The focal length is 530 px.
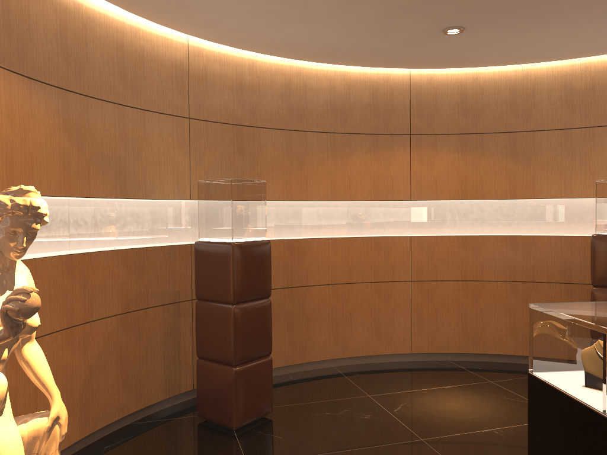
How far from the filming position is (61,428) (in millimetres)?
2161

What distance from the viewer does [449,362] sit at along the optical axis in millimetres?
5984

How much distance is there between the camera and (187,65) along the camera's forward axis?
4.77 m

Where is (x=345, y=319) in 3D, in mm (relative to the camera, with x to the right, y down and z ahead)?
(465, 1019, 5851)

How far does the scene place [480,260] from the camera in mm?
5946

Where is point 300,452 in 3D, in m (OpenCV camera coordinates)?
(-0.02, 1.62, 3.78)

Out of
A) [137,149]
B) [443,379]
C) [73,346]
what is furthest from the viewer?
[443,379]

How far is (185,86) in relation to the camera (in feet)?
15.6

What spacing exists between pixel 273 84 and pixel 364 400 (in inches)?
128

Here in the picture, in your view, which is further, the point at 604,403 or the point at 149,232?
the point at 149,232

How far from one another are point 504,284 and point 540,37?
2.61 m

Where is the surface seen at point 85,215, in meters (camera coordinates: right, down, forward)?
(-1.60, -0.08, 3.85)

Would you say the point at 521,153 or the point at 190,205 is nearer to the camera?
the point at 190,205

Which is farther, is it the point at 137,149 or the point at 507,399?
the point at 507,399

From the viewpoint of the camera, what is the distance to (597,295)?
4837mm

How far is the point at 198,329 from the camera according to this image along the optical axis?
433 centimetres

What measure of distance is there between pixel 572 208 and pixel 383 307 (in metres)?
2.29

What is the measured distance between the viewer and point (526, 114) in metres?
5.79

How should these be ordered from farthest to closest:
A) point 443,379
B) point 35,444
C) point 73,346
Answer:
1. point 443,379
2. point 73,346
3. point 35,444

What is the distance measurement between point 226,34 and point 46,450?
364cm

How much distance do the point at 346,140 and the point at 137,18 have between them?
248 cm

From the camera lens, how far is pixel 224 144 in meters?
5.08

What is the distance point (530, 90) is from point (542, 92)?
0.13 metres
